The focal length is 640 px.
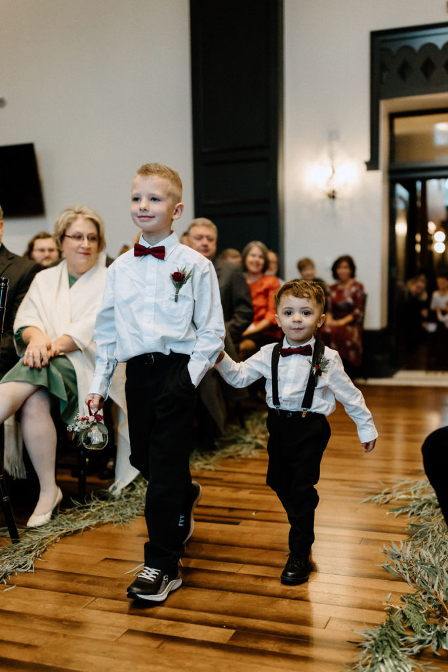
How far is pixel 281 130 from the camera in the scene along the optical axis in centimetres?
755

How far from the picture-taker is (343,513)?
9.72 ft

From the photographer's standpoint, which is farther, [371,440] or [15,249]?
[15,249]

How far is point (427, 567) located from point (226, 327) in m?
2.27

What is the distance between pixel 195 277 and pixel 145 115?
6.68 m

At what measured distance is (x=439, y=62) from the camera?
23.3ft

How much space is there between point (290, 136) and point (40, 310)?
5.25 metres

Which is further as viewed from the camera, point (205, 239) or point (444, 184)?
point (444, 184)

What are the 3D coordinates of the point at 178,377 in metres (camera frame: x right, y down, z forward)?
(-0.15, 0.14, 2.17)

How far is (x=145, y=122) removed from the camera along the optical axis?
8.30 meters

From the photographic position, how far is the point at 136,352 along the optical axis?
2.19 metres

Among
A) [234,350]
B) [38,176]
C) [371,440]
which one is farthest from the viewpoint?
[38,176]

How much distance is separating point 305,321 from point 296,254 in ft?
18.1

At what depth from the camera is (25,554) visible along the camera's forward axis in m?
2.52

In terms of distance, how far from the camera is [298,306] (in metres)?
2.28

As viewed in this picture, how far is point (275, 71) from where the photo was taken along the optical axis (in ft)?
24.2

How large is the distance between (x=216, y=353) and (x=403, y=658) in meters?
1.08

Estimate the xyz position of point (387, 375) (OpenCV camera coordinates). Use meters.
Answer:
(1.93, 0.46, 7.53)

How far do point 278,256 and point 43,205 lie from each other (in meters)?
3.49

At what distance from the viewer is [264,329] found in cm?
527

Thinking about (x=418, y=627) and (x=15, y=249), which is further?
(x=15, y=249)

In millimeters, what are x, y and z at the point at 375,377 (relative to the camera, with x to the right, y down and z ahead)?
(1780, 489, 7523)

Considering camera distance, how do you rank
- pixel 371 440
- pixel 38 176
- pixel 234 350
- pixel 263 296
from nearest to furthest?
1. pixel 371 440
2. pixel 234 350
3. pixel 263 296
4. pixel 38 176
